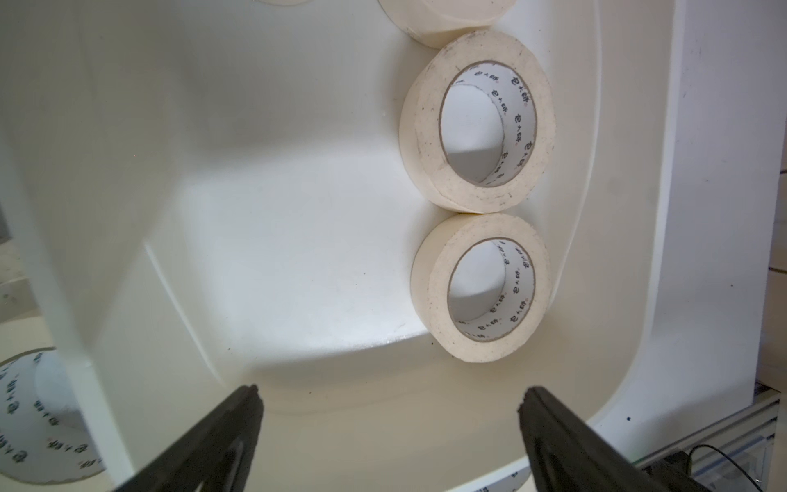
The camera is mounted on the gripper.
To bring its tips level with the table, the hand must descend 136 millimetres.
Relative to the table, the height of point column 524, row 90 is 32 millimetres.
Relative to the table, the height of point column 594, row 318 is 54 millimetres.
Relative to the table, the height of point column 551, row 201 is 0 millimetres.
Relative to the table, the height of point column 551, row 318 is 23 millimetres.
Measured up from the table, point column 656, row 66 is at 65 millimetres.
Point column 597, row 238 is 36 millimetres above the table.
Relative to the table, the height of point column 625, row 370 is 89 millimetres.
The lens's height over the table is 219 millimetres.
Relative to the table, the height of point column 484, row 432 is 66 millimetres.
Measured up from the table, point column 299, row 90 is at 0 millimetres.
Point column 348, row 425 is 33 millimetres above the table.
